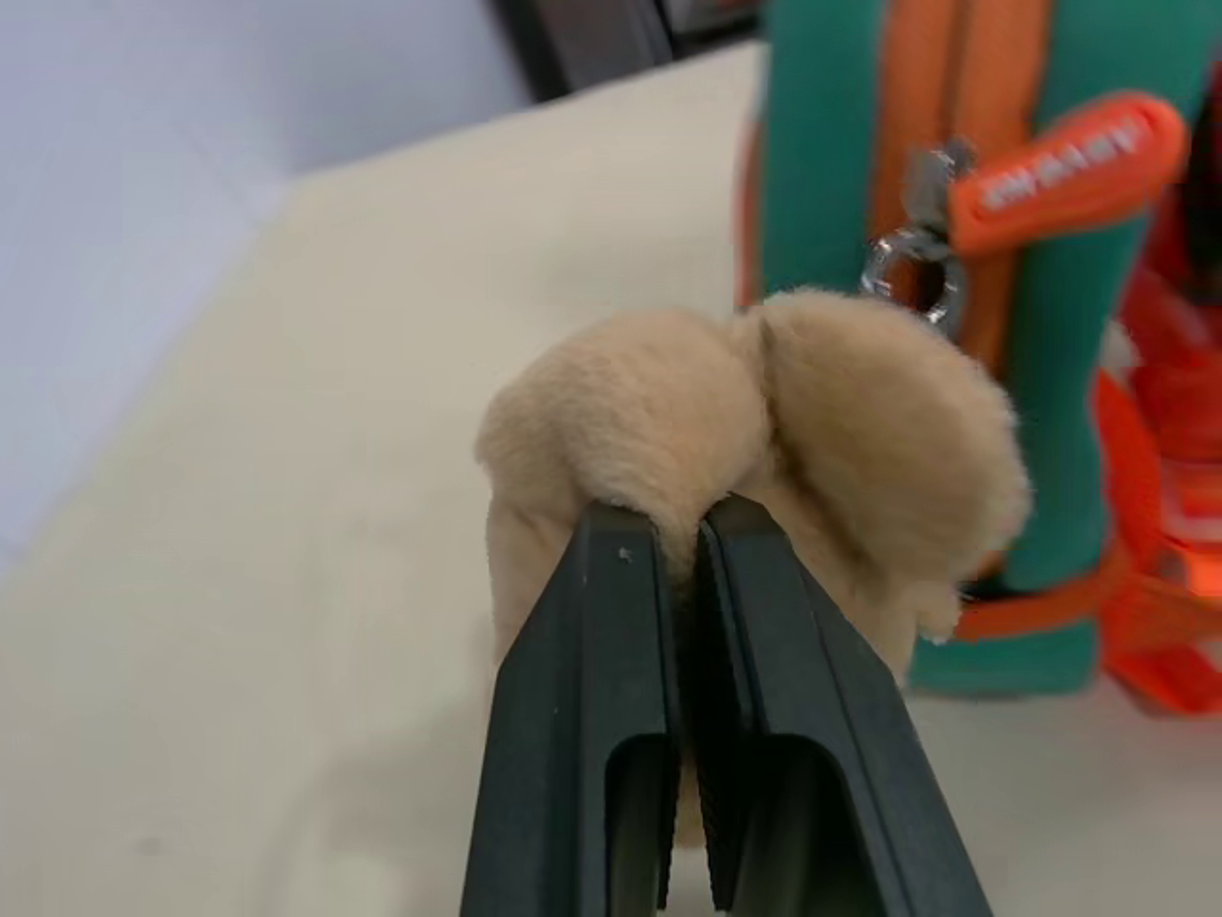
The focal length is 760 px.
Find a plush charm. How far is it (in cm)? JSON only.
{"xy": [821, 405], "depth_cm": 10.0}
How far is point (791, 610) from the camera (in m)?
0.071
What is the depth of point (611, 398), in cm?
9.0
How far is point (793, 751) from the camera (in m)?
0.062
